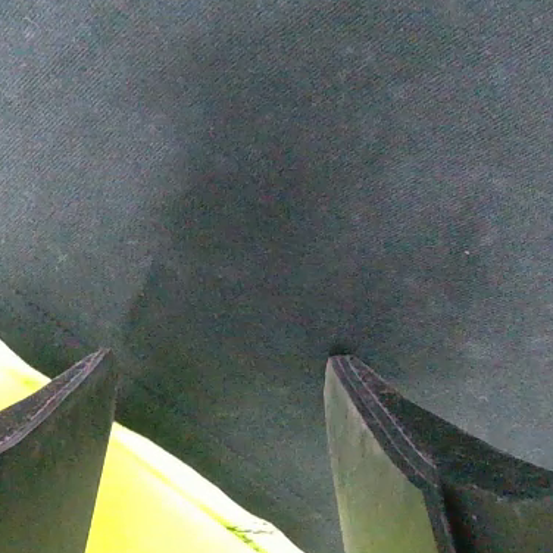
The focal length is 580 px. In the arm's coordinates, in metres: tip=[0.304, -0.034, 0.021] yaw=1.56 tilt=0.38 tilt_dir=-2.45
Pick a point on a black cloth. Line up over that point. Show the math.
Black cloth: at (230, 161)
Going straight down, the gripper lands at: (229, 354)
Offset right in the image ≈ 0.001 m
Offset up in the image ≈ 0.054 m
Image right, in the arm's axes = (cos(yaw), sin(yaw)) = (cos(1.56), sin(1.56)) = (0.011, 1.000)
Image up, in the arm's axes = (-sin(yaw), cos(yaw)) = (-1.000, 0.011)
Move = offset right × image right + offset up × image up = 0.001 × (0.011, 1.000) + 0.054 × (-1.000, 0.011) = (-0.054, 0.002) m
Target = tip + move = (0.304, -0.034) + (-0.054, 0.002) = (0.250, -0.032) m
Distance to move = √((-0.054)² + 0.002²) = 0.054 m
Lined up before moving (within 0.02 m)? 0.054 ≥ 0.02, so no
